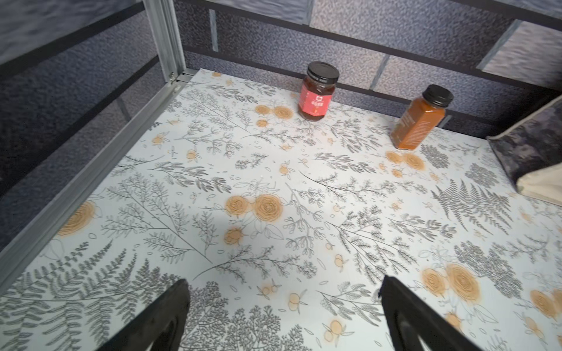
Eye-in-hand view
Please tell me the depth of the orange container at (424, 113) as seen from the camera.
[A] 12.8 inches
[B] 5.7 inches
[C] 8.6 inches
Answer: A
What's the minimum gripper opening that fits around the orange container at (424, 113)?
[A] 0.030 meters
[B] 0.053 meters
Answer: B
